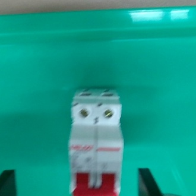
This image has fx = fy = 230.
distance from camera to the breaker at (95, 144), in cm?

15.3cm

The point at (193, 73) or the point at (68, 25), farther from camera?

The point at (193, 73)

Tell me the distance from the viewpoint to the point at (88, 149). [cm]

15.4cm

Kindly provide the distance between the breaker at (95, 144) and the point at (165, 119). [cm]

9.0cm

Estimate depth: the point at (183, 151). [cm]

22.8cm

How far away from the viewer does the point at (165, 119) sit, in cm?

21.6cm

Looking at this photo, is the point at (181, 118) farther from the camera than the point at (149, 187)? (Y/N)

Y

